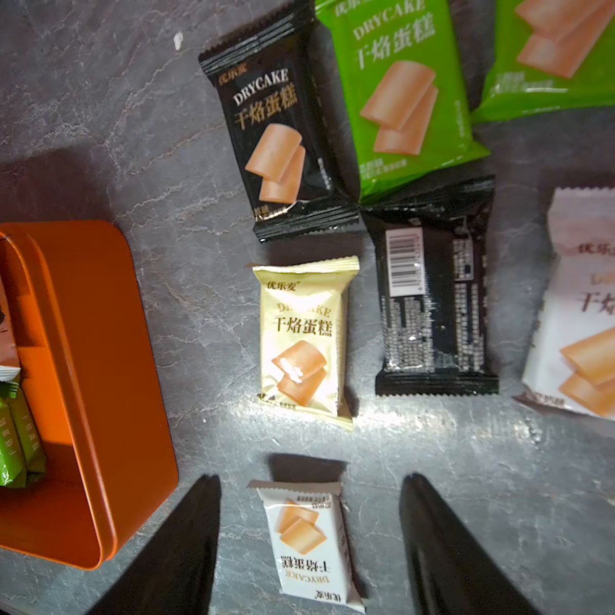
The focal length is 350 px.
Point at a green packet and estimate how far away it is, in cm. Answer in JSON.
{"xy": [392, 39], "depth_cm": 13.2}
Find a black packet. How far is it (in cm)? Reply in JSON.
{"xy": [426, 229], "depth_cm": 14.3}
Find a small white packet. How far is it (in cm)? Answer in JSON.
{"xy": [310, 547], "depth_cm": 19.8}
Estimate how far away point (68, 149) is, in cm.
21.4
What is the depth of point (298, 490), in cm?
19.3
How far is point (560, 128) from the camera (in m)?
0.132
